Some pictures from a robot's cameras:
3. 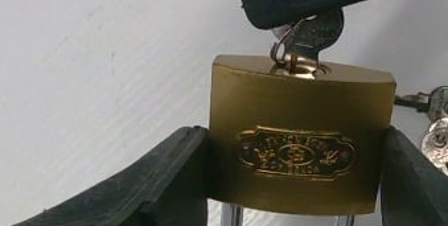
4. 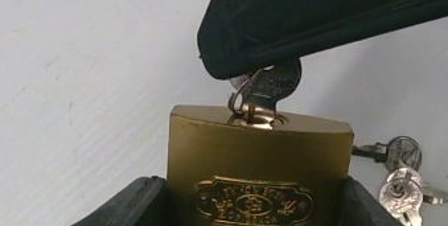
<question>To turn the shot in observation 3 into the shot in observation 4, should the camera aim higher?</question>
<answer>yes</answer>
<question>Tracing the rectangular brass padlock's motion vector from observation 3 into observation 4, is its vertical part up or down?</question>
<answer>down</answer>
